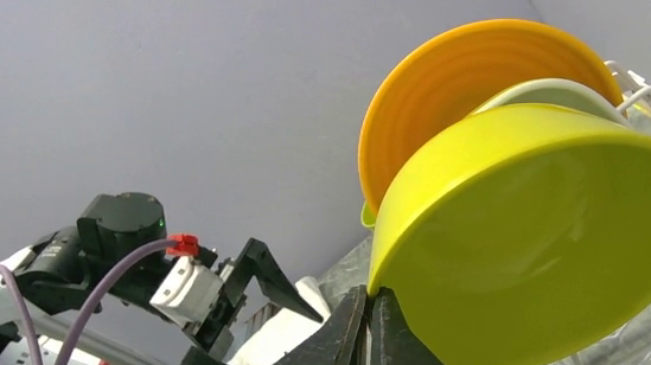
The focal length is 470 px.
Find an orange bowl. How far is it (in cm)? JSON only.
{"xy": [463, 88], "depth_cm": 21.7}
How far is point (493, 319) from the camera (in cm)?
19.3
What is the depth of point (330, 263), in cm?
92.2
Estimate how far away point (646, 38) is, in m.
0.435
